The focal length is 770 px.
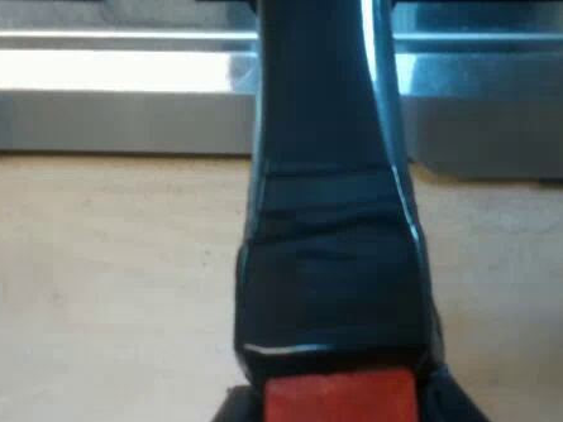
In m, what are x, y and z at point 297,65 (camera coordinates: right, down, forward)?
(0.002, -0.021, 0.113)

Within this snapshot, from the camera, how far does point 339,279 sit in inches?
3.83

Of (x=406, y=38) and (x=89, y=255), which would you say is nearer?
(x=406, y=38)

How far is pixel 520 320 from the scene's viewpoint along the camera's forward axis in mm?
241

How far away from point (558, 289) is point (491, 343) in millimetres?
28

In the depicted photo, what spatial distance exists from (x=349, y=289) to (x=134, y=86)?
14.4cm

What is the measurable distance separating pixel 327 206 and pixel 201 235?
0.16 meters

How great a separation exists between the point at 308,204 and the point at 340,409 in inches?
1.08

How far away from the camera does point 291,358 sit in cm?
9.4

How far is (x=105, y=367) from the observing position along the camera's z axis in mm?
247

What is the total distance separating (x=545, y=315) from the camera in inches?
9.49

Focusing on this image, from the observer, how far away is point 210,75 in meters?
0.22

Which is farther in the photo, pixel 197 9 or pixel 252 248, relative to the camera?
pixel 197 9

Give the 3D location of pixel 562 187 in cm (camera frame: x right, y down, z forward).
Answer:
(9.4, -0.8, 25.6)

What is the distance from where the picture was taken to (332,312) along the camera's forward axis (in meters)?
0.10

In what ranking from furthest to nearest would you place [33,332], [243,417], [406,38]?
[33,332] > [406,38] > [243,417]

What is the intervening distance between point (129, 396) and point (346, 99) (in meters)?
0.16

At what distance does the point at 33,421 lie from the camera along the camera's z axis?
0.24 meters

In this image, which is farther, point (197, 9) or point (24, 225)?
point (24, 225)

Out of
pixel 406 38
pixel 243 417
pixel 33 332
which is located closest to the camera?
pixel 243 417

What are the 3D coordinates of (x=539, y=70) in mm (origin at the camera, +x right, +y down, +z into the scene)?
(70, -38, 211)

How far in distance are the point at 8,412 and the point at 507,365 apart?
15.6 cm

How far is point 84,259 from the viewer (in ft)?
0.86
